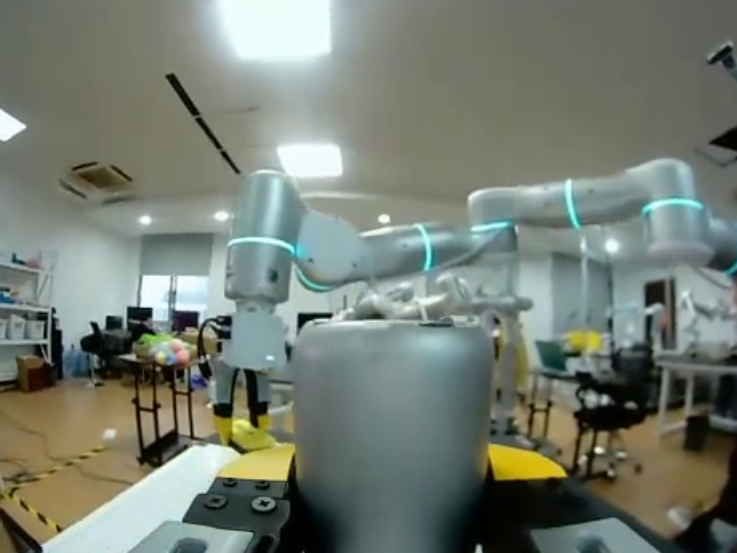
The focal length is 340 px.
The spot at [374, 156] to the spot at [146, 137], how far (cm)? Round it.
225
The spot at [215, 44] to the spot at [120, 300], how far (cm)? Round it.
458
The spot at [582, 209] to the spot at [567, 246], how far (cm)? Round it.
484
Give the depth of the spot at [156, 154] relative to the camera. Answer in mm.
2847
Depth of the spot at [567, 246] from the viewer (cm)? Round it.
457
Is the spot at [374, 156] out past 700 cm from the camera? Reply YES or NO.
NO
